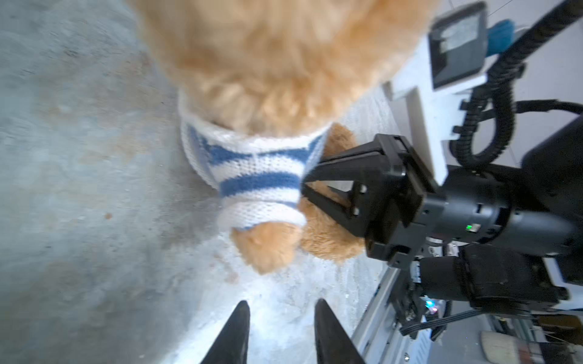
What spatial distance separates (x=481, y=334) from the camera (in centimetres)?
49.4

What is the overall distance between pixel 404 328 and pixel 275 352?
219mm

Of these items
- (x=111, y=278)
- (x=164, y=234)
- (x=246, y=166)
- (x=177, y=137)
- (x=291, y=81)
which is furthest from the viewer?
(x=177, y=137)

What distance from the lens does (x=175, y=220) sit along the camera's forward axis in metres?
0.15

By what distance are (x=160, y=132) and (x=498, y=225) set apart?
260mm

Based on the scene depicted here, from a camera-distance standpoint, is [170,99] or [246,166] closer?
[246,166]

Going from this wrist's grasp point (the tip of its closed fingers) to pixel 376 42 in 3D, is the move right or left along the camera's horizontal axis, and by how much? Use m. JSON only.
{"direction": "right", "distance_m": 0.027}

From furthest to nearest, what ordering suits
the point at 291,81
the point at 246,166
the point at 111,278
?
the point at 111,278
the point at 246,166
the point at 291,81

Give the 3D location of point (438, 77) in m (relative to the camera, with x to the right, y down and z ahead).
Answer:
(0.086, -0.059, 0.111)

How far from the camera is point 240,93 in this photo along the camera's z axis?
6.4 cm

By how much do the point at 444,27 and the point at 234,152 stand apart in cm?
11.8

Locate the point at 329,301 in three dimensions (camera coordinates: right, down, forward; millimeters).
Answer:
(54, 115, 231)

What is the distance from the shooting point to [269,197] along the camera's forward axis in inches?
3.92

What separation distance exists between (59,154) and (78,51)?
0.244 ft

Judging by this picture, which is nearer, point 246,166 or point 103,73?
point 246,166

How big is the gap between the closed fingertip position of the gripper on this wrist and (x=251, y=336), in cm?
9.7

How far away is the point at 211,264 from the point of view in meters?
0.16

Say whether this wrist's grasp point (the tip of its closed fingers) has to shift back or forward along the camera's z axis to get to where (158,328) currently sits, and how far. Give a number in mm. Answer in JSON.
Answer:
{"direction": "forward", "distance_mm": 38}

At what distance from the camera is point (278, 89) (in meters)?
0.06

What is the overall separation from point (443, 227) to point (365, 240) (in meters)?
0.06

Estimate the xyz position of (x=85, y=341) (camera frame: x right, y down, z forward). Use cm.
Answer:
(-10.7, 7.5, 11.1)

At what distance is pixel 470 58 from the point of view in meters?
0.11

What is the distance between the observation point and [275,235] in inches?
3.90

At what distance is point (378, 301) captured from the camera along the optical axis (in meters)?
0.29

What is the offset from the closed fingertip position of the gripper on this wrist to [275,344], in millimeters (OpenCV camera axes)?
(-5, 72, 84)

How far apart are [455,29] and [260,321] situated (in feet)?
0.72

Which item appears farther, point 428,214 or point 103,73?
point 103,73
